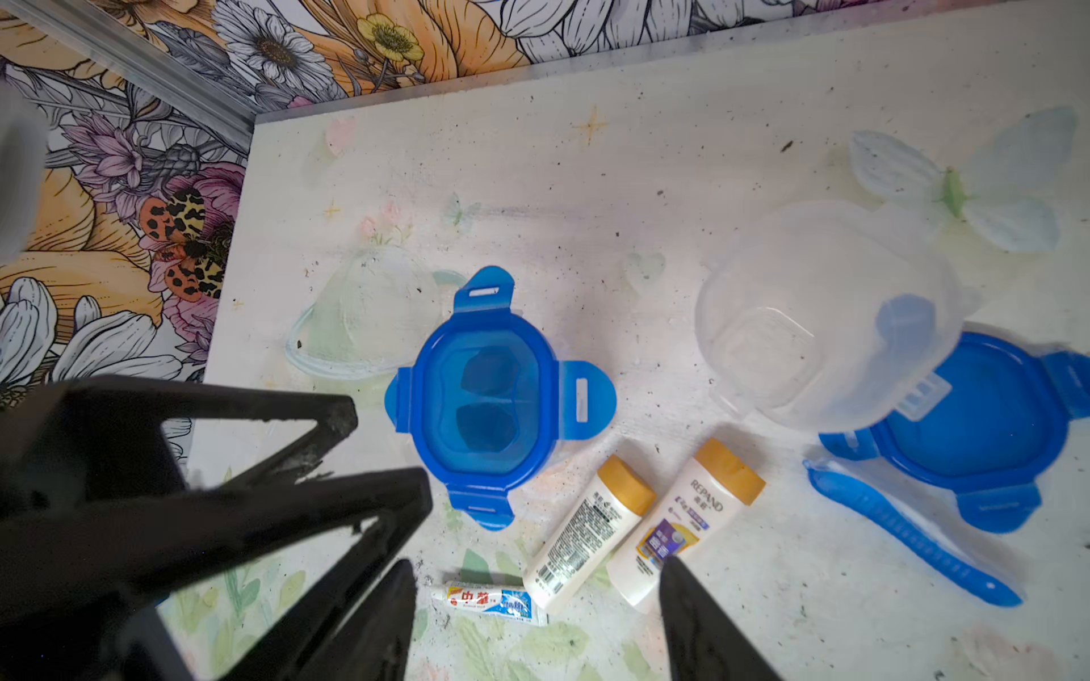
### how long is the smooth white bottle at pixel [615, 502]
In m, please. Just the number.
0.122

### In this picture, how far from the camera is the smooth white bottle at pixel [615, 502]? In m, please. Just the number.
0.279

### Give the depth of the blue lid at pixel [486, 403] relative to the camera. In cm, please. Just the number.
19.5

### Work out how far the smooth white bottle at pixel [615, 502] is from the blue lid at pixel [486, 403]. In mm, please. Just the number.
141

